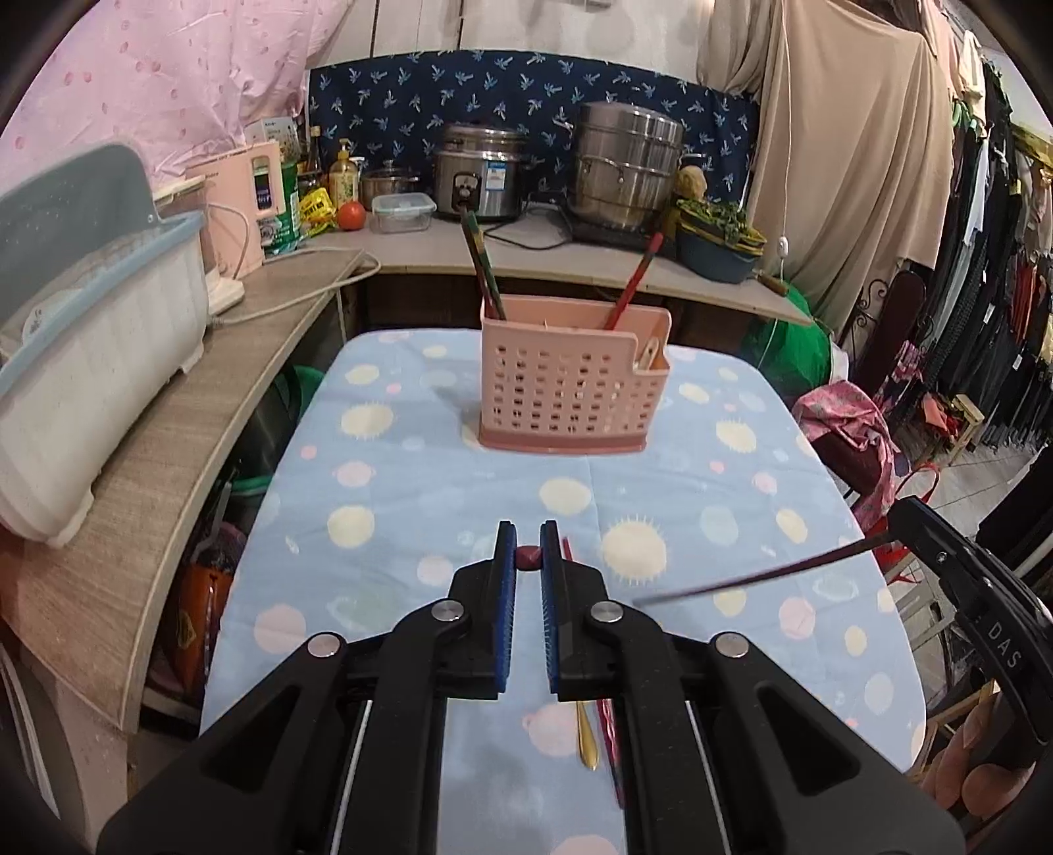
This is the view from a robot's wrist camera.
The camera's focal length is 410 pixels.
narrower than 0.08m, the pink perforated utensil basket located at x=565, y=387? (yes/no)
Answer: No
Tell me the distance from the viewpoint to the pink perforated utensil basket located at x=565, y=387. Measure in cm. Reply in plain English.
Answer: Seen from the camera, the pink perforated utensil basket located at x=565, y=387 lies at a depth of 37.6cm.
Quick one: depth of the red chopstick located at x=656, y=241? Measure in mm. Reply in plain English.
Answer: The estimated depth of the red chopstick located at x=656, y=241 from the camera is 352mm.
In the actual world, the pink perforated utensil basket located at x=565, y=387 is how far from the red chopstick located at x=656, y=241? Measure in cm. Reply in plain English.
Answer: The estimated distance from the red chopstick located at x=656, y=241 to the pink perforated utensil basket located at x=565, y=387 is 17.2cm.
